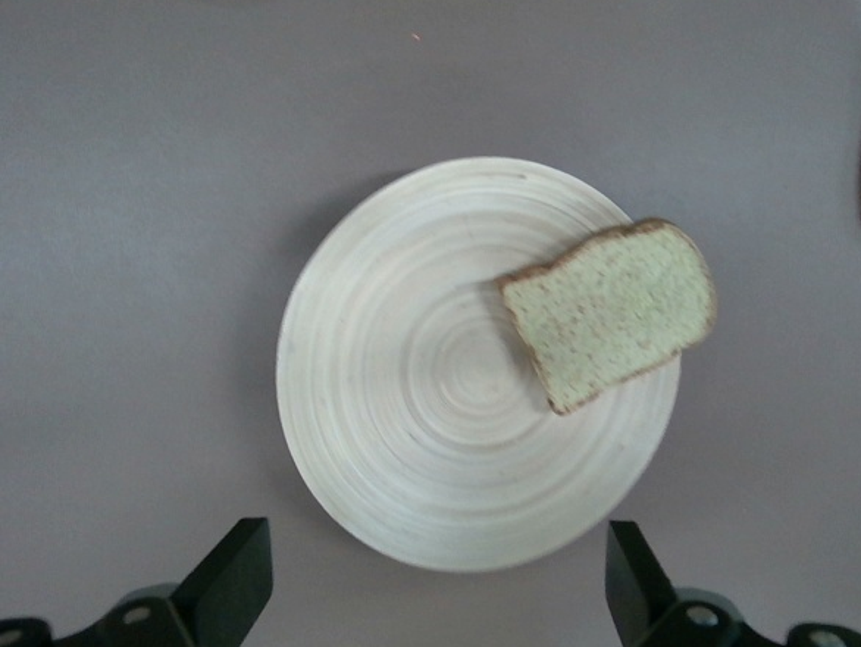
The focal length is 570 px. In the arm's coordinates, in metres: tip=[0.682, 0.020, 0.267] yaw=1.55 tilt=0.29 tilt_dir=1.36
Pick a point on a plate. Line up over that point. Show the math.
Plate: at (429, 443)
Spot straight below the gripper: (361, 381)
Error right in the picture ≈ 0.049 m
Error up in the picture ≈ -0.053 m
Picture right, in the arm's axes = (cos(yaw), sin(yaw)) = (cos(1.55), sin(1.55)) = (0.021, 1.000)
Picture up, in the arm's axes = (-sin(yaw), cos(yaw)) = (-1.000, 0.021)
Move = error right * picture right + error up * picture up = 0.049 * (0.021, 1.000) + (-0.053) * (-1.000, 0.021) = (0.054, 0.048) m
New position = tip + move = (0.682, 0.020) + (0.054, 0.048) = (0.736, 0.068) m
Length of the move = sqrt(0.054^2 + 0.048^2) = 0.072 m
Already lined up (within 0.02 m)? 0.072 >= 0.02, so no
